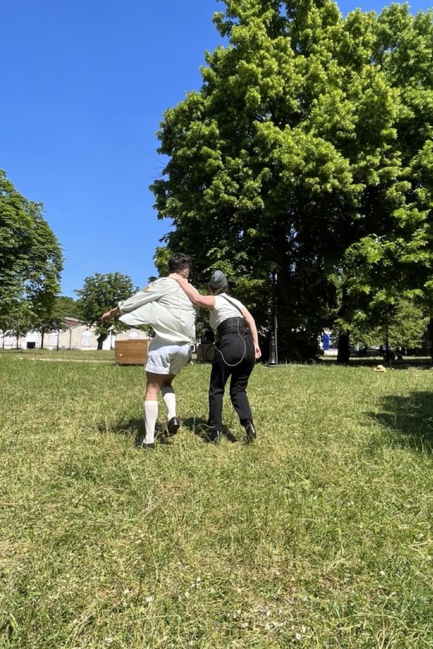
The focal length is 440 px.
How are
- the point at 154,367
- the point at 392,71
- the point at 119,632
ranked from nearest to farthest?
the point at 119,632, the point at 154,367, the point at 392,71

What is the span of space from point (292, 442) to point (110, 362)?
53.4 ft

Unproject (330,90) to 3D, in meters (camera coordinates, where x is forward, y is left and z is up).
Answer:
(19.02, -4.88, 10.00)

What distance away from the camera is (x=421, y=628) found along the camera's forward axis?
1.80m

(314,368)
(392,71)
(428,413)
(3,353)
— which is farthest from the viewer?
(3,353)

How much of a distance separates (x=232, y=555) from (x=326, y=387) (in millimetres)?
7036

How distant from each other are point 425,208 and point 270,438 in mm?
16851

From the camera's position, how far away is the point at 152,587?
2.08 m

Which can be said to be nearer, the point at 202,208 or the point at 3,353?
the point at 202,208

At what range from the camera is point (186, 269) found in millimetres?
4625

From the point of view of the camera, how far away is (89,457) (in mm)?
3861

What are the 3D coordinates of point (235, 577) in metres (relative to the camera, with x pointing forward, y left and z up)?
(2.16, -0.09, -1.23)

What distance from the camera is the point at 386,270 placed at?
17.9 m

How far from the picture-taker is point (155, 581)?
212 centimetres

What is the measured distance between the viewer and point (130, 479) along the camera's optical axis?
11.0 ft

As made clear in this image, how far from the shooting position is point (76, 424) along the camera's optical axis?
17.1ft

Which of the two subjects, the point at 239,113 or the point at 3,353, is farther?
the point at 3,353

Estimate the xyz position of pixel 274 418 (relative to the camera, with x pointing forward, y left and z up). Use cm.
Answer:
(571, -74, -121)

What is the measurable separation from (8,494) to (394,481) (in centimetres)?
283

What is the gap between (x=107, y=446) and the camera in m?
4.22

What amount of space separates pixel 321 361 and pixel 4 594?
2130 centimetres

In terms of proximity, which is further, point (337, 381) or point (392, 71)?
point (392, 71)

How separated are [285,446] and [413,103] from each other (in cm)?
2004
